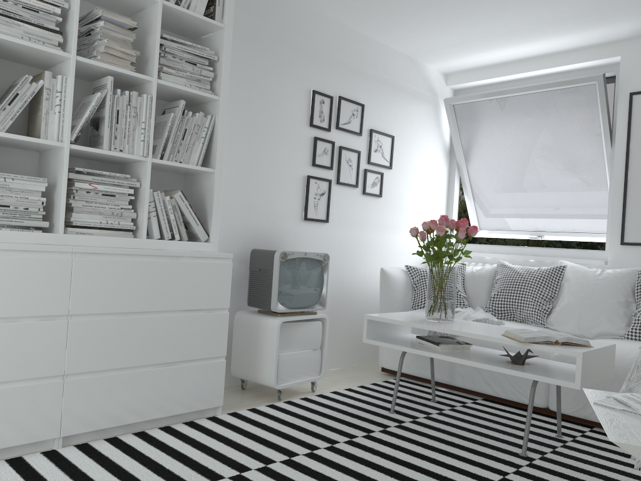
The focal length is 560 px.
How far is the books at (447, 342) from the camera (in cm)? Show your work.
Opposite edges: (416, 340), (471, 344)
True size: about 30.5 cm
Size in the image = sqrt((471 - 416)^2 + (344 - 340)^2) = 55 px
Distance = focal length * true size / size in the image = 560 * 30.5 / 55 = 310.5 cm
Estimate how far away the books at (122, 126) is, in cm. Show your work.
Opposite edges: (124, 94), (121, 151)
True size: about 26.7 cm
Size in the image = sqrt((124 - 121)^2 + (151 - 94)^2) = 57 px
Distance = focal length * true size / size in the image = 560 * 26.7 / 57 = 262.3 cm
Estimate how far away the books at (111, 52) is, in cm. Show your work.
Opposite edges: (78, 50), (136, 57)
True size: about 27.6 cm
Size in the image = sqrt((136 - 78)^2 + (57 - 50)^2) = 58 px
Distance = focal length * true size / size in the image = 560 * 27.6 / 58 = 266.5 cm
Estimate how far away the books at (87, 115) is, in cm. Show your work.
Opposite edges: (105, 89), (72, 143)
True size: about 28.4 cm
Size in the image = sqrt((105 - 72)^2 + (143 - 89)^2) = 63 px
Distance = focal length * true size / size in the image = 560 * 28.4 / 63 = 252.4 cm
